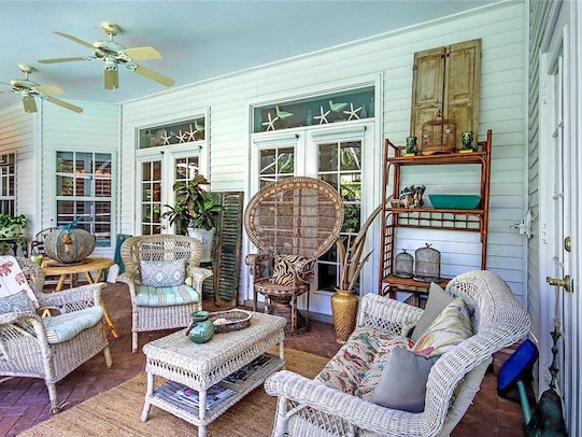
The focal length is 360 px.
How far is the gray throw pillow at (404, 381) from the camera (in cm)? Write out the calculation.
Endpoints: (410, 350), (394, 409)
True size ≈ 22.1 cm
Size in pixels = √((410 - 394)² + (409 - 350)²) = 61 px
Distance from the camera = focal length · true size / size in pixels = 360 · 22.1 / 61 = 130.4 cm
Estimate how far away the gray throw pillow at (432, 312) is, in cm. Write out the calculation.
Endpoints: (450, 293), (411, 338)
True size ≈ 33.1 cm
Size in pixels = √((450 - 411)² + (338 - 293)²) = 60 px
Distance from the camera = focal length · true size / size in pixels = 360 · 33.1 / 60 = 198.6 cm
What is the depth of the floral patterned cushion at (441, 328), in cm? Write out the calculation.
Endpoints: (463, 301), (416, 353)
True size ≈ 29.0 cm
Size in pixels = √((463 - 416)² + (353 - 301)²) = 70 px
Distance from the camera = focal length · true size / size in pixels = 360 · 29.0 / 70 = 149.1 cm
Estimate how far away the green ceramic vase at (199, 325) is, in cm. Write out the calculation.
Endpoints: (200, 310), (200, 344)
True size ≈ 19.4 cm
Size in pixels = 344 - 310 = 34 px
Distance from the camera = focal length · true size / size in pixels = 360 · 19.4 / 34 = 205.4 cm
